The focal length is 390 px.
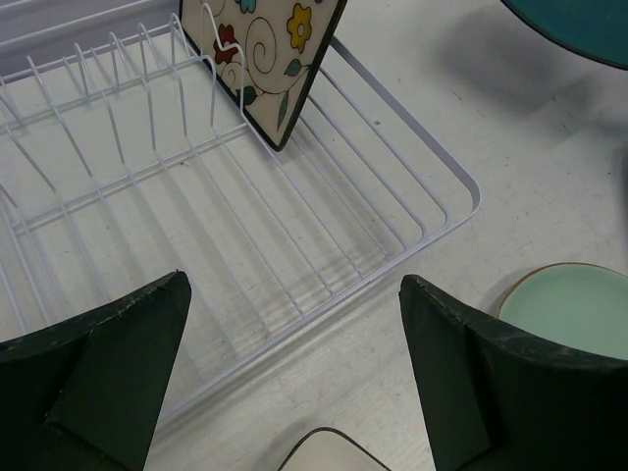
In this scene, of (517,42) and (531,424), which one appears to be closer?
(531,424)

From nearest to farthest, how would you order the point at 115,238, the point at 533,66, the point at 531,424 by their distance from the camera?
the point at 531,424 → the point at 115,238 → the point at 533,66

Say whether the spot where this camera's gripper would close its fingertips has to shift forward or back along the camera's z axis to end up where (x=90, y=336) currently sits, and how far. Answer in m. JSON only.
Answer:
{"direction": "back", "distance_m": 0.064}

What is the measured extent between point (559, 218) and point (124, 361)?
0.429 m

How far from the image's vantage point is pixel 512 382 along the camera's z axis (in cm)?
6.7

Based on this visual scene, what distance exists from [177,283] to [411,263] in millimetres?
257

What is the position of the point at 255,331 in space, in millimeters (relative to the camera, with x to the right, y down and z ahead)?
(-41, 74, 312)

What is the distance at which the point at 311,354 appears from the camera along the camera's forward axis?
1.015 ft

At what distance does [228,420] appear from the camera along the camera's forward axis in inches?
11.15

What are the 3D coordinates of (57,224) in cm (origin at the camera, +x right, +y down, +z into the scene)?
(-21.4, -1.3, 32.7)

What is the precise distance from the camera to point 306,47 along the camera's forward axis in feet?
0.964

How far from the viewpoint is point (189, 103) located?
393 millimetres

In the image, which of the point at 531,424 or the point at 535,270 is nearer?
the point at 531,424

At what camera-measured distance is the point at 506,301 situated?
32.5 cm

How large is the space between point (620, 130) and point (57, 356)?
59.1 cm

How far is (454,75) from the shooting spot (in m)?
0.459

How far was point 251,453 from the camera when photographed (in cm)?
27.6

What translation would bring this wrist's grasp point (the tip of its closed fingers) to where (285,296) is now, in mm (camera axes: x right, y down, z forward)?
(-13, 32, 177)

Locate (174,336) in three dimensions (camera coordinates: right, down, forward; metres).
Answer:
(-0.047, 0.034, 0.135)

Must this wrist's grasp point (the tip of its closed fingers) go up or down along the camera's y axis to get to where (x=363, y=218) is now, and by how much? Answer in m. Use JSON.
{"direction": "up", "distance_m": 0.037}

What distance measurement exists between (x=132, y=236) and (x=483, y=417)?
0.316m

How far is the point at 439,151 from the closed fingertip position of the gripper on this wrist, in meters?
0.173

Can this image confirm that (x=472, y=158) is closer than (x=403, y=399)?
No

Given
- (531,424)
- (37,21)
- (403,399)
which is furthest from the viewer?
(37,21)

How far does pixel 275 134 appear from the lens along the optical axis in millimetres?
356

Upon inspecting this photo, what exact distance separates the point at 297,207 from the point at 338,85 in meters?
0.155

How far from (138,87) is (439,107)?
0.326 m
